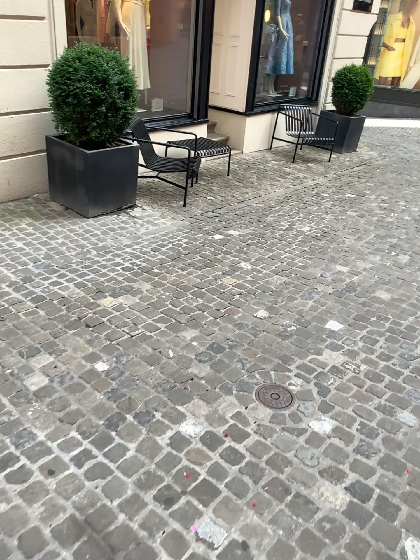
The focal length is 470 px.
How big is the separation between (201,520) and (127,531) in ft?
0.82

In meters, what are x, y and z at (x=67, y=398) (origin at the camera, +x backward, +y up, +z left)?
(-2.11, -0.56, 0.64)

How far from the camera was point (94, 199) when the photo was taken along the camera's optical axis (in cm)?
426

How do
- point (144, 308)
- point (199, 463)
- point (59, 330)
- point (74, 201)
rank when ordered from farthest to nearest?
point (74, 201)
point (144, 308)
point (59, 330)
point (199, 463)

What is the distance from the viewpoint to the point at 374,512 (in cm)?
164

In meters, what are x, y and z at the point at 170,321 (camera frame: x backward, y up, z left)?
(-2.76, -0.28, 0.23)

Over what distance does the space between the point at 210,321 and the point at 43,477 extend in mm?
1313

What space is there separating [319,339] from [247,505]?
121 centimetres

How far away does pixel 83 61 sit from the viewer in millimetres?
3830

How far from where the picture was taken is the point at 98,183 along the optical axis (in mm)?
4238

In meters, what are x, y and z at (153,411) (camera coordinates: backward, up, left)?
(-2.06, -0.61, 0.25)

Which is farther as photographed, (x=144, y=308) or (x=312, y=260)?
(x=312, y=260)

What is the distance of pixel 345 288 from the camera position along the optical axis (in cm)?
326

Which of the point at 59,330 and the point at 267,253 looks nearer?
the point at 59,330

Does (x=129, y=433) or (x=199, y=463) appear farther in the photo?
(x=129, y=433)

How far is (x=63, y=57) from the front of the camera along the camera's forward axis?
3898 mm

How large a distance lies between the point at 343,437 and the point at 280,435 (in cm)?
27

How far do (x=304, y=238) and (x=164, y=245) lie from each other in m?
1.26

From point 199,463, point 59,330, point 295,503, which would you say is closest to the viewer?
point 295,503

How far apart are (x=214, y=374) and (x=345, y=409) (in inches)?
25.3

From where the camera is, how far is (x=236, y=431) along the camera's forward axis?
197 cm

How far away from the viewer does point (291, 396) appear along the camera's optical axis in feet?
7.19

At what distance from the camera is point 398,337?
8.87 ft
